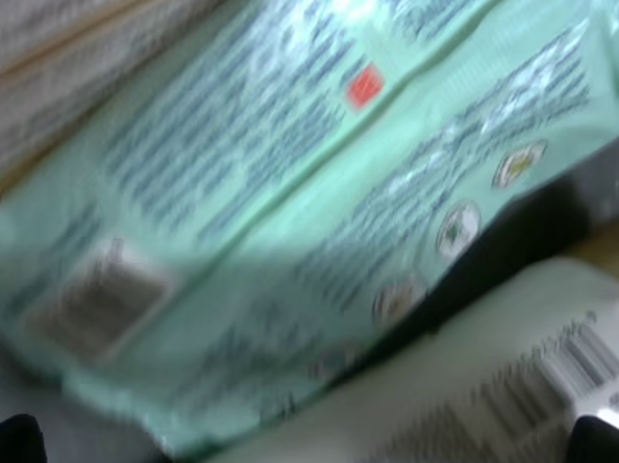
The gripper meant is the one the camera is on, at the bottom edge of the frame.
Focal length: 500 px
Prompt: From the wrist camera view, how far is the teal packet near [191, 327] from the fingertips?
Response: 0.029 m

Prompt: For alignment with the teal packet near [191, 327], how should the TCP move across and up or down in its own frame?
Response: left 0.019 m, up 0.021 m

